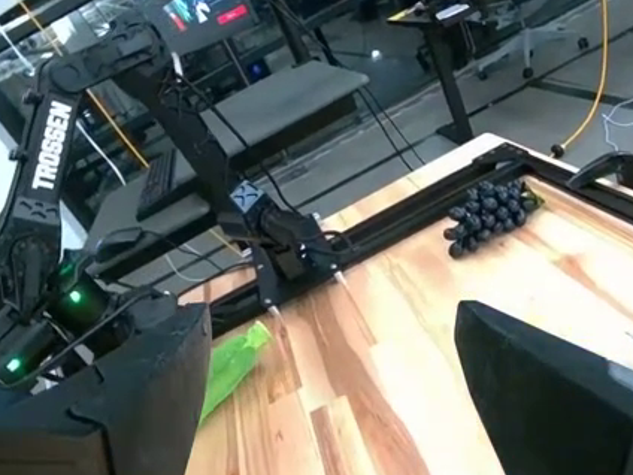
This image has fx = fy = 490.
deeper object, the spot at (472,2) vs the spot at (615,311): The spot at (472,2).
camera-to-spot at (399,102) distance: 3.83m.
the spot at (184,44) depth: 1.21m.
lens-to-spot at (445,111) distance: 3.46m.
